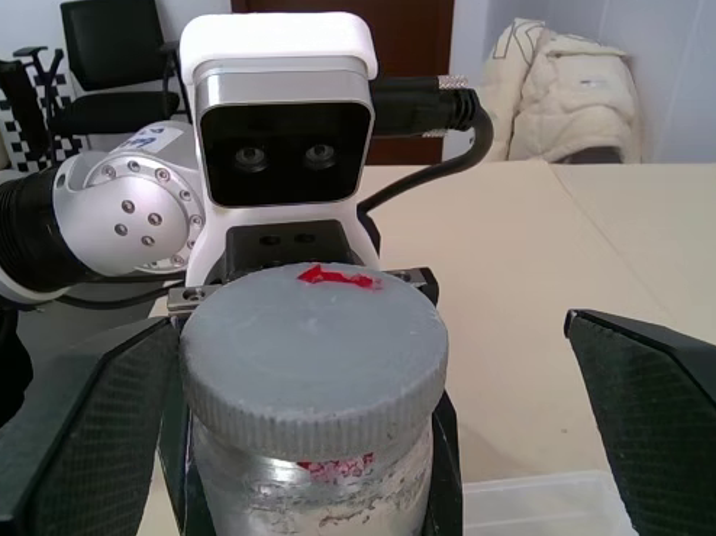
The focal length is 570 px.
Operator: Work out how far the ribbed grey lid at <312, 348> is from the camera's viewpoint. Round it. Tell me briefly.
Robot: 9 centimetres.
Operator: how far away is point <207, 346> from the camera in this shot
Round it. Tell me briefly.
Robot: That's 9 centimetres.
